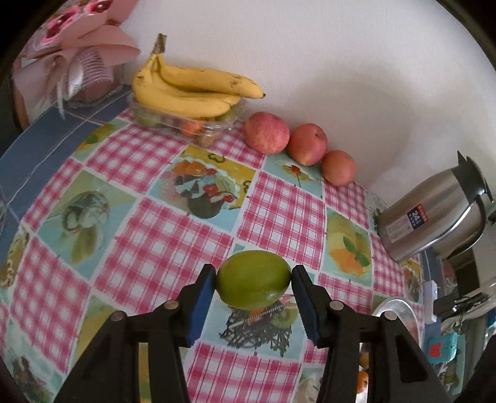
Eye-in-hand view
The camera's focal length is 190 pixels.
Query: Placing a thin print of this photo face down on a lightbox and looking down through the paper, which side would the steel bowl @ <396, 304> appear on: right or left?
(A) left
(B) right
Result: A
Query: If the steel bowl @ <396, 304> were pushed a little toward the right edge of the frame, would it get farther from the centre?
(A) yes
(B) no
Result: A
